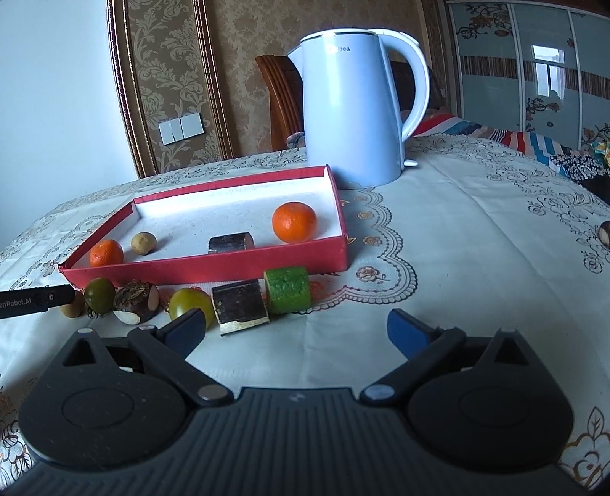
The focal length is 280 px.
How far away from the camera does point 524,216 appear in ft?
0.83

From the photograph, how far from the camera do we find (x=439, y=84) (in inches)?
84.94

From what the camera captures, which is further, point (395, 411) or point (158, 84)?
point (158, 84)

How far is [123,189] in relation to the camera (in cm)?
66.3

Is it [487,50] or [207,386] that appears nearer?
[207,386]

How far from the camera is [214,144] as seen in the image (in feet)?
3.59

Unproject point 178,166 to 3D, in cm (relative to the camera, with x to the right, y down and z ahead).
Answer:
(-46.0, -29.3, 103.0)

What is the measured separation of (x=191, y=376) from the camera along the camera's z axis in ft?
0.20

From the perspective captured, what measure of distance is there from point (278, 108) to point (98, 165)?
2.610 ft

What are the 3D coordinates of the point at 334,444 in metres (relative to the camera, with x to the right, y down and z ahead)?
(0.007, 0.037, 0.041)

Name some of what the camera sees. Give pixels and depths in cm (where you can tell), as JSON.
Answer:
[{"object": "pale blue kettle", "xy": [351, 111], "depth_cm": 35.1}, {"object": "dark block", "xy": [240, 311], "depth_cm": 17.5}, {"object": "yellow-green fruit", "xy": [189, 305]}]

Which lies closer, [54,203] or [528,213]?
[528,213]

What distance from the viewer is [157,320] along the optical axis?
20.7 cm

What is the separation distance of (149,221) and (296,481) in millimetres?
432

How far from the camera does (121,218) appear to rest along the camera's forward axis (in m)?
0.37

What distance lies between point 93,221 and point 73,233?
52mm

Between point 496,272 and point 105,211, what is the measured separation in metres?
0.66

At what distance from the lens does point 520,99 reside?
6.939 feet
